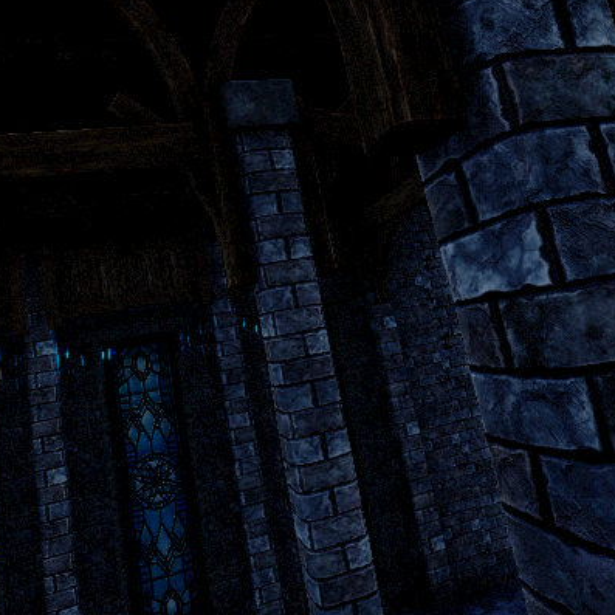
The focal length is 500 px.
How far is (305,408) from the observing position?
415 cm

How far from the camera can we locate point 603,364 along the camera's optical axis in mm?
1243

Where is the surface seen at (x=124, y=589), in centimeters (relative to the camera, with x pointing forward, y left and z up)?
(808, 284, -426)

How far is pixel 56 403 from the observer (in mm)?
7833

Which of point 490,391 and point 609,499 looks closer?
point 609,499

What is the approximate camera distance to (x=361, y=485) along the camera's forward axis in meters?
9.66

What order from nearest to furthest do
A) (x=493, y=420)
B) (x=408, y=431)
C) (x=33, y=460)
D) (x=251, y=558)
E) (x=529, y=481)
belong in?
(x=529, y=481) → (x=493, y=420) → (x=33, y=460) → (x=251, y=558) → (x=408, y=431)

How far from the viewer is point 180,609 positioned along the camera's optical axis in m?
8.61

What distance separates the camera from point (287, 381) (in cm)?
413

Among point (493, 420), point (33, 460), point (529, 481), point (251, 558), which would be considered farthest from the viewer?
point (251, 558)

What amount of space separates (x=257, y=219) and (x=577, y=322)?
3.22 metres

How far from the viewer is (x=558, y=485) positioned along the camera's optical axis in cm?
136

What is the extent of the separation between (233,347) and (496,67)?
777 cm

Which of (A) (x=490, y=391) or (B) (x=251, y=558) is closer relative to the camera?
(A) (x=490, y=391)

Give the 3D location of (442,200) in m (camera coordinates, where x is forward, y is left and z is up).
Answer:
(1.56, -0.42, 0.35)

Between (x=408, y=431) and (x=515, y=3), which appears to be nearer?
(x=515, y=3)

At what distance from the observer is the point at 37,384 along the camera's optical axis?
7.77 metres

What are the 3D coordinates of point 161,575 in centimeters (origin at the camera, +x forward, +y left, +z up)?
(857, 240, -428)

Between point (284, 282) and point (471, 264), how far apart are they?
278cm

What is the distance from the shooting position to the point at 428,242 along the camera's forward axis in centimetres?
1012

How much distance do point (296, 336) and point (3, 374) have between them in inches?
240

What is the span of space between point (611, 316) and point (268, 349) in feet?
10.8

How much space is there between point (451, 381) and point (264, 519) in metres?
4.24
